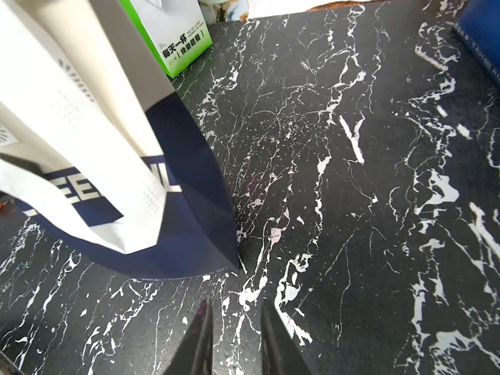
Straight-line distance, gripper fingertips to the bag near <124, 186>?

74 mm

